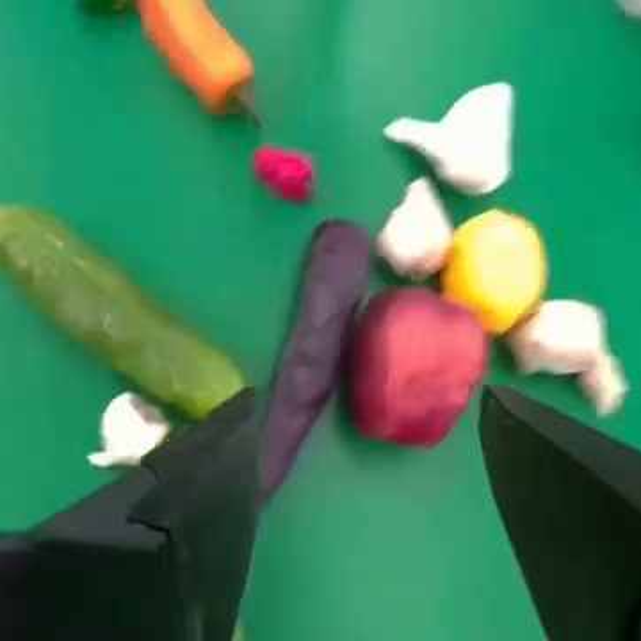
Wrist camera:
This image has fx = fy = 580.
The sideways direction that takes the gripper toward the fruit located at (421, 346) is right.
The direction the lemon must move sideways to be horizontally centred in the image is left.
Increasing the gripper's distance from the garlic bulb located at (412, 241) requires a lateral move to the left.
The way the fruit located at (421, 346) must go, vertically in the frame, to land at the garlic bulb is up.
